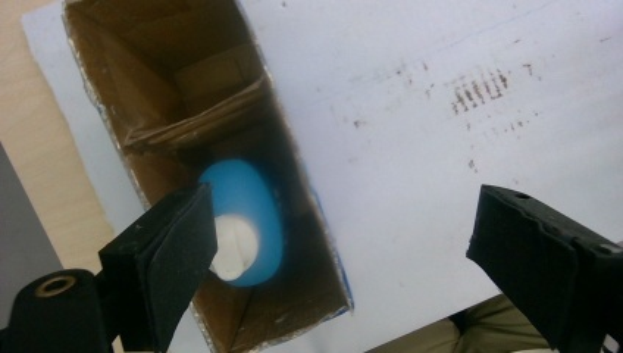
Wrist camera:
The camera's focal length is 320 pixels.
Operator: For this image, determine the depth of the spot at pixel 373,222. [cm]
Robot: Approx. 37.4 centimetres
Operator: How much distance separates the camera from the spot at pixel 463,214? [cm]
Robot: Approx. 37.9 centimetres
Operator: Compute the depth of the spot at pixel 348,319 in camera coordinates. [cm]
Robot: Approx. 38.1 centimetres
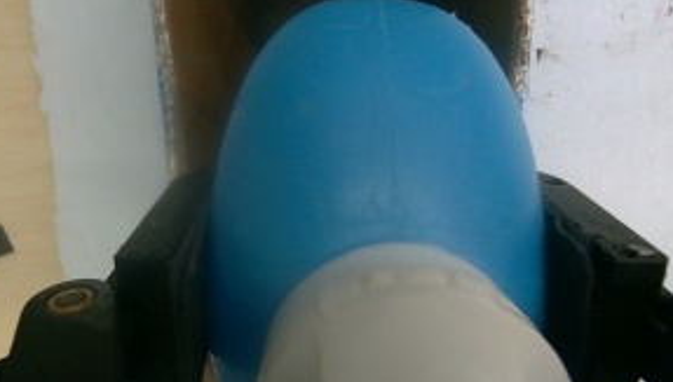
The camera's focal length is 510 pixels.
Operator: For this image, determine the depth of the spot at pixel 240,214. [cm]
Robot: Approx. 7.6 centimetres
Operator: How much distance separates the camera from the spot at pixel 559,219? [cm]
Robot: Approx. 8.7 centimetres
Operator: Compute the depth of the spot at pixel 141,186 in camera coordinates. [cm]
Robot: Approx. 32.2 centimetres
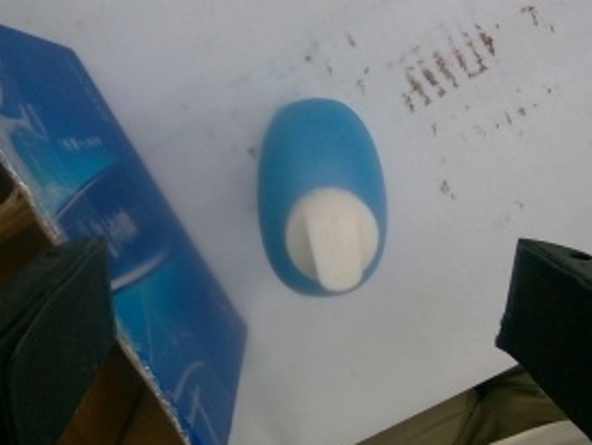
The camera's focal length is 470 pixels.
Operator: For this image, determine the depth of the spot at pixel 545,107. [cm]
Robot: Approx. 35.1 centimetres
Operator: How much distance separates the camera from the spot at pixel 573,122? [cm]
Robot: Approx. 35.5 centimetres
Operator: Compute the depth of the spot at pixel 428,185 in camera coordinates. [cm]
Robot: Approx. 35.9 centimetres
